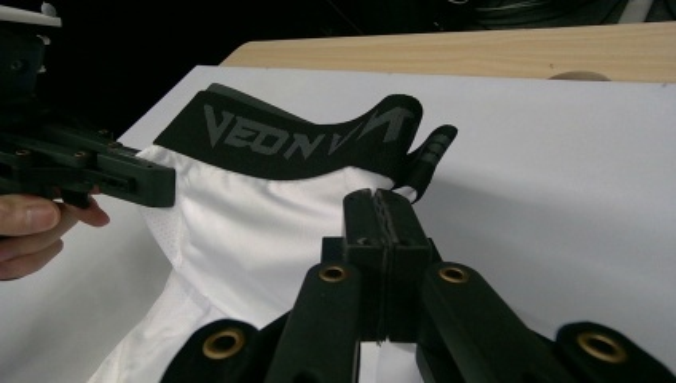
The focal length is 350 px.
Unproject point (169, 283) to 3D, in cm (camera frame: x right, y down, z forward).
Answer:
(-12.9, 7.1, 26.5)

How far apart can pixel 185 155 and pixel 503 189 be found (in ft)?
0.593

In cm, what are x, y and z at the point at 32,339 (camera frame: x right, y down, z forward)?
(-27.0, 13.1, 30.6)

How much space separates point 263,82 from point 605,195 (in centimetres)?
38.0

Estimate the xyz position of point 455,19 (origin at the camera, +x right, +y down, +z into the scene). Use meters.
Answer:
(0.489, -0.711, 1.432)

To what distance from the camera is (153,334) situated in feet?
0.785

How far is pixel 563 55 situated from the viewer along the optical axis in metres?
0.286

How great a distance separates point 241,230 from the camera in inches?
6.47

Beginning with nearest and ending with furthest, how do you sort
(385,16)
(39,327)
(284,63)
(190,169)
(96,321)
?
(190,169), (96,321), (39,327), (284,63), (385,16)

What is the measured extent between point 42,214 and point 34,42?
0.100 meters

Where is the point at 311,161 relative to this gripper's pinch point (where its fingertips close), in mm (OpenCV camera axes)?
(-20, -20, 42)

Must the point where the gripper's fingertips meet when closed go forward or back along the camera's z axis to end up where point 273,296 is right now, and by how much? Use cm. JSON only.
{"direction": "forward", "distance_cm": 4.1}

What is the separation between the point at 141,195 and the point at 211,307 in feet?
0.291

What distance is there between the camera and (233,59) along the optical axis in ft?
1.975

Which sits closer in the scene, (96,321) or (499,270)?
(499,270)

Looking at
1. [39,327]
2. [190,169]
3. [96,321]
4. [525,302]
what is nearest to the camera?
[525,302]

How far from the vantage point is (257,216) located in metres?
0.159

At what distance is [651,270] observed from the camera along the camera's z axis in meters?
0.148

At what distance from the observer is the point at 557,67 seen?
0.917 feet

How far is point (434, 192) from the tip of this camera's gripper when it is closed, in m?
0.122

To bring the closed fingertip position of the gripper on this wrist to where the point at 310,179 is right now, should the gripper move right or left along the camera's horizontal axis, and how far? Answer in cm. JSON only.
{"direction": "left", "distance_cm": 2.0}

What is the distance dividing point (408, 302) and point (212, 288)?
139 millimetres

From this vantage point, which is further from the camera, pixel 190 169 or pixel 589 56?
pixel 589 56

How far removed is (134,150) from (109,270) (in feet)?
0.609

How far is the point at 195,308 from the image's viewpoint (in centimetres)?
23.7

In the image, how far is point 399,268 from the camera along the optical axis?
7.2 centimetres

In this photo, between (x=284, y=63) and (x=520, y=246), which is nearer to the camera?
(x=520, y=246)
